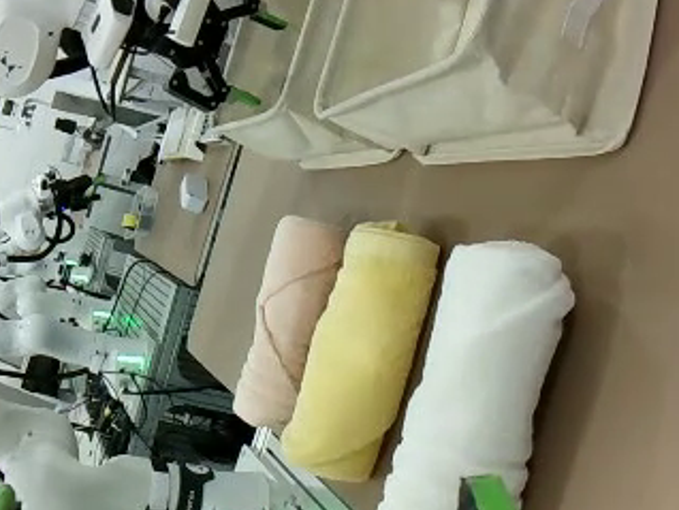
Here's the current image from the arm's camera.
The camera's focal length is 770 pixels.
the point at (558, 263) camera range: 470 millimetres
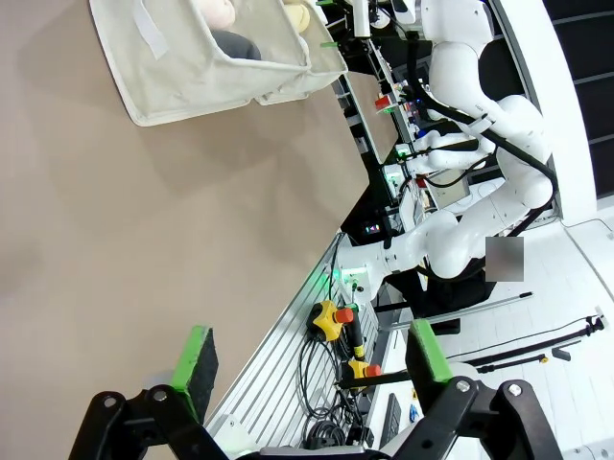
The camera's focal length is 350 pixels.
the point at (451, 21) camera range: 489 millimetres
